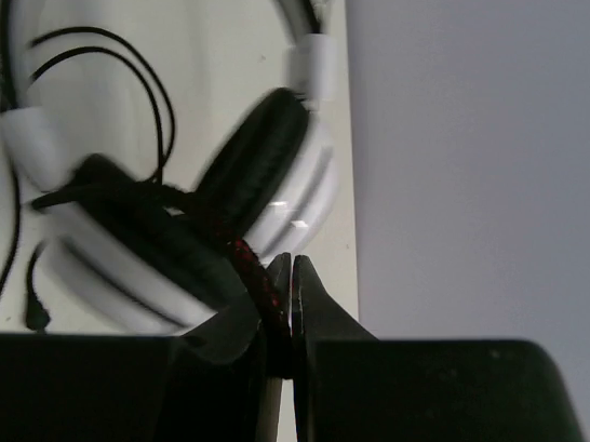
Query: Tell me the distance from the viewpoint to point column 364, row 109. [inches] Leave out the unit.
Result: 23.6
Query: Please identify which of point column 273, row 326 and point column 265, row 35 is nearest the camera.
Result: point column 273, row 326
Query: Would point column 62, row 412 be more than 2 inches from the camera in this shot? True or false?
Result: false
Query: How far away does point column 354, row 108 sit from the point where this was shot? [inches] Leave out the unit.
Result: 24.1
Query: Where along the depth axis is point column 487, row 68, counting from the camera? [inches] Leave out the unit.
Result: 18.7
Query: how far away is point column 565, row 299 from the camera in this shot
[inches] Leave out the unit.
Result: 18.8
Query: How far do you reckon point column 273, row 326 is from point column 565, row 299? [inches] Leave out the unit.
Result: 20.1
